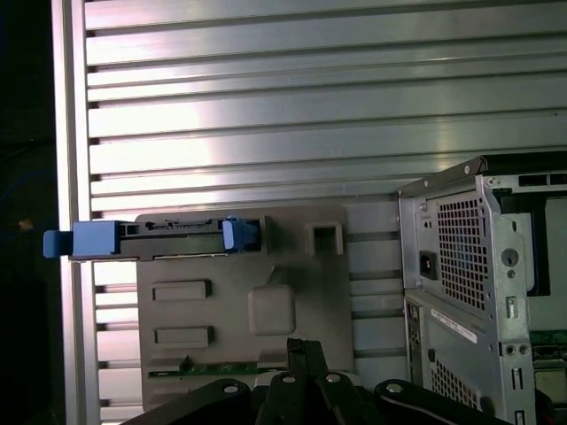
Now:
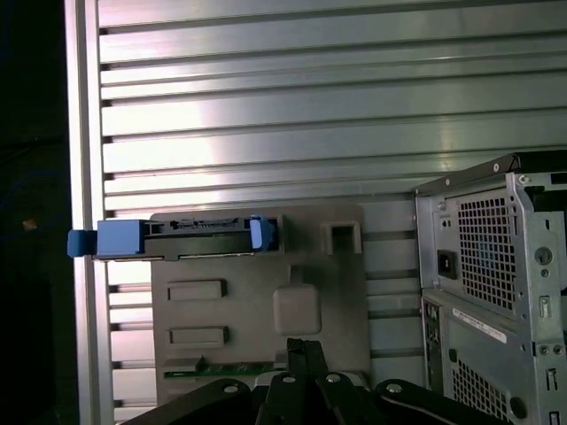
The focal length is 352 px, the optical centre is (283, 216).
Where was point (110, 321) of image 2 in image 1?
[96, 321]
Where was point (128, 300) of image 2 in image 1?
[114, 300]
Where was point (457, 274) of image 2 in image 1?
[437, 275]
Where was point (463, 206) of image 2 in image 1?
[442, 208]
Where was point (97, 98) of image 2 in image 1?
[84, 100]
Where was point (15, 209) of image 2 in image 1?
[11, 209]
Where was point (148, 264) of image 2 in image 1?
[134, 264]
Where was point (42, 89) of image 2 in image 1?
[38, 90]
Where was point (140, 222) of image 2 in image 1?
[116, 223]
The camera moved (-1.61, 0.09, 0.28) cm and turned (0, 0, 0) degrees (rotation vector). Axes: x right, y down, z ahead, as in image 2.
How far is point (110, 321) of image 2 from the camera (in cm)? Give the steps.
Match in image 1: (96, 321)
Lens distortion: small
Without the rotation = (96, 321) rotated by (0, 0, 0) degrees = (96, 321)
Parallax in x = 96 - 110 = -14 px
Pixels from centre = 96 - 283 = -187 px
Depth = (focal length * move right - pixels from centre * move ahead) / parallax = (352 * (-1.61) - (-187) * 0.28) / (-14) = (-566.72 - (-52.36)) / (-14) = -514.36 / (-14) = 36.7 cm
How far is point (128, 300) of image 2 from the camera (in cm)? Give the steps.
Match in image 1: (114, 300)
Lens distortion: small
Without the rotation = (114, 300) rotated by (0, 0, 0) degrees = (114, 300)
Parallax in x = 114 - 128 = -14 px
Pixels from centre = 114 - 283 = -169 px
Depth = (focal length * move right - pixels from centre * move ahead) / parallax = (352 * (-1.61) - (-169) * 0.28) / (-14) = (-566.72 - (-47.32)) / (-14) = -519.4 / (-14) = 37.1 cm
